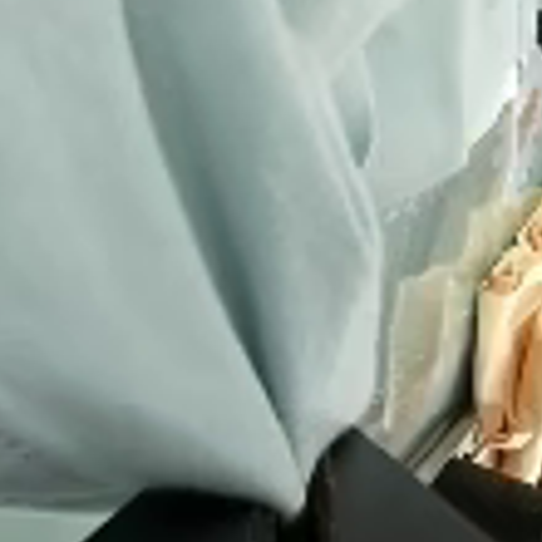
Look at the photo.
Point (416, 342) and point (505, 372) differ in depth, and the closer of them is point (416, 342).
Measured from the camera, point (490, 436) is 746 millimeters away.
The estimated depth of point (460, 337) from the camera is 694 millimeters.
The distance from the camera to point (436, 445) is 694 millimeters.
